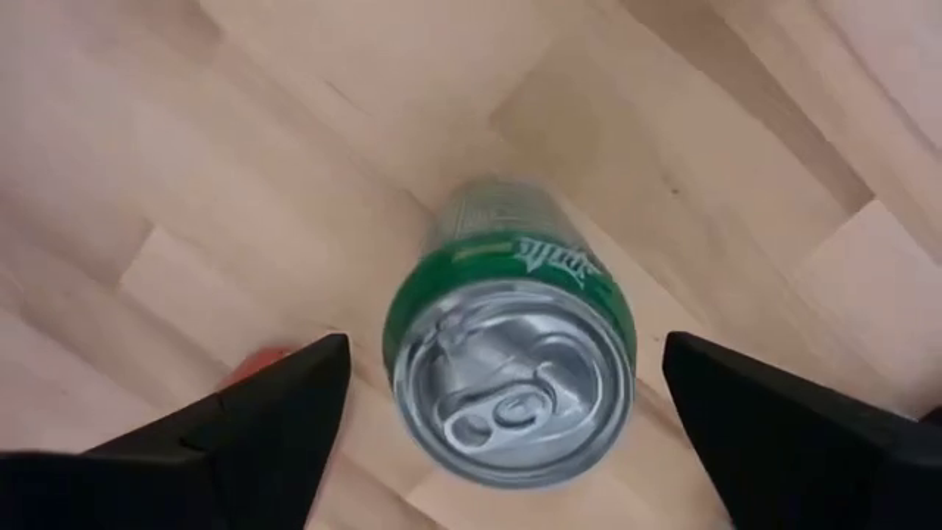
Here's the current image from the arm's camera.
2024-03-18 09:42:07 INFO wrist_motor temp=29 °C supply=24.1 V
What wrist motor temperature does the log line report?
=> The log line reports a wrist motor temperature of 29 °C.
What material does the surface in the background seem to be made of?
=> Wood
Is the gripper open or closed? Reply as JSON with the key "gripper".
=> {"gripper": "open"}
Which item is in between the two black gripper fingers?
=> A green Sprite can
